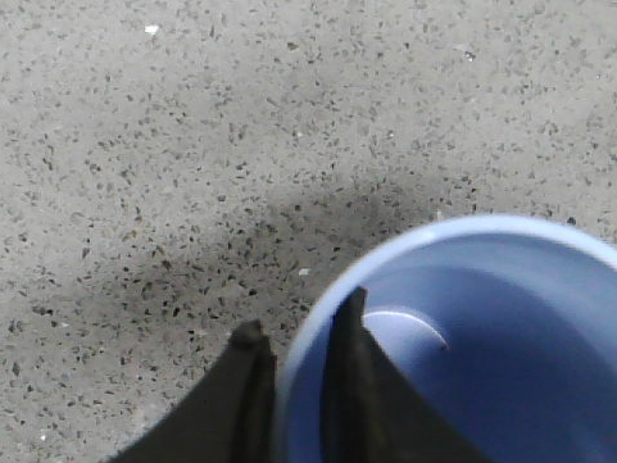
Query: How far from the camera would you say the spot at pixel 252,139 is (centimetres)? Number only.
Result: 21.8
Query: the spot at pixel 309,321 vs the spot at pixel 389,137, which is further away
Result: spot at pixel 389,137
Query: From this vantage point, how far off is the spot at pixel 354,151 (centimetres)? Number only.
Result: 21.9
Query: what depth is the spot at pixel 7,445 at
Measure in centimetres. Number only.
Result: 19.9
